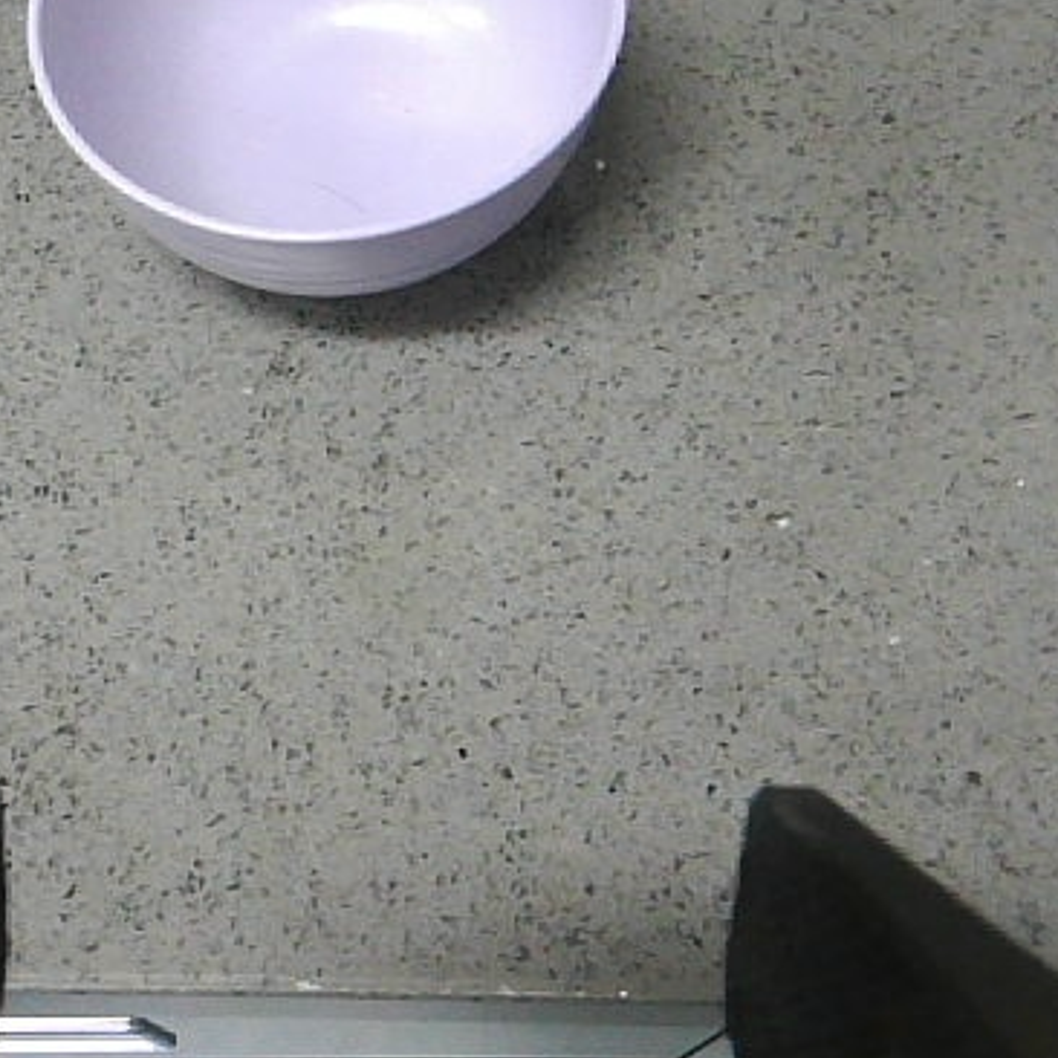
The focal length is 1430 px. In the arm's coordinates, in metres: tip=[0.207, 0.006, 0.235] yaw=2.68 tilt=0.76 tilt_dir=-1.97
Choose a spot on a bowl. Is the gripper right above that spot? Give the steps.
Bowl: at (328, 82)
Going straight down, the gripper lands at: (406, 1017)
Gap right in the picture ≈ -0.022 m
Gap up in the picture ≈ 0.226 m
Picture right, in the arm's axes = (cos(yaw), sin(yaw)) = (cos(2.68), sin(2.68)) = (-0.895, 0.445)
Picture up, in the arm's axes = (-sin(yaw), cos(yaw)) = (-0.445, -0.895)
Move = gap right · picture right + gap up · picture up = -0.022 · (-0.895, 0.445) + 0.226 · (-0.445, -0.895) = (-0.081, -0.212) m
Target = tip + move = (0.207, 0.006) + (-0.081, -0.212) = (0.126, -0.206) m
Length of the move = √((-0.081)² + (-0.212)²) = 0.227 m
Lined up (within 0.02 m)? 0.227 ≥ 0.02, so no
